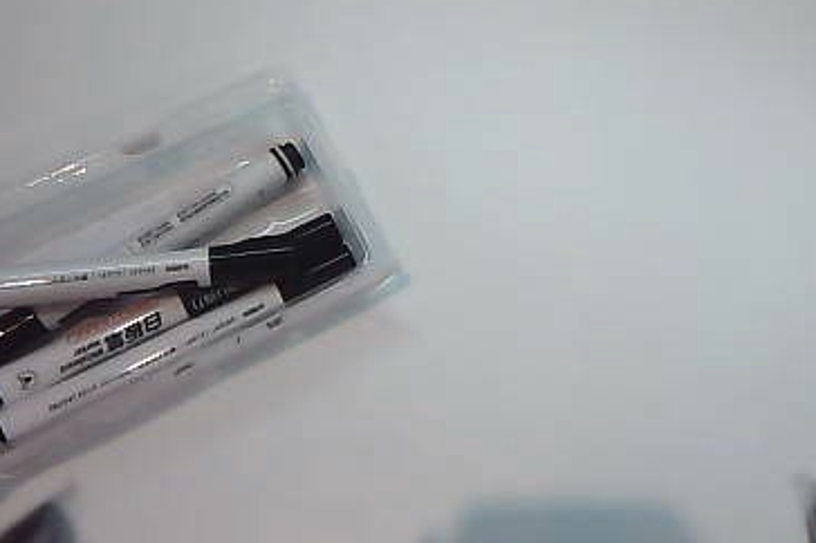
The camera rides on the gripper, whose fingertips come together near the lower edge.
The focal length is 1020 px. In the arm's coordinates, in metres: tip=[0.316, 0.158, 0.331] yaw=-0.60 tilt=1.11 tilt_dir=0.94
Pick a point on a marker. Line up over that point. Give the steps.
Marker: at (261, 306)
Going straight down, the gripper lands: below the image
Error right in the image: about -0.081 m
Error up in the image: about 0.129 m
Image right, in the arm's axes = (cos(yaw), sin(yaw)) = (cos(-0.60), sin(-0.60)) = (0.825, -0.565)
Image up, in the arm's axes = (-sin(yaw), cos(yaw)) = (0.565, 0.825)
Move = error right * image right + error up * image up = -0.081 * (0.825, -0.565) + 0.129 * (0.565, 0.825) = (0.006, 0.152) m
Goal = tip + move = (0.316, 0.158) + (0.006, 0.152) = (0.322, 0.310) m
Length of the move = sqrt(0.006^2 + 0.152^2) = 0.152 m
Lined up already (within 0.02 m)? 0.152 >= 0.02, so no
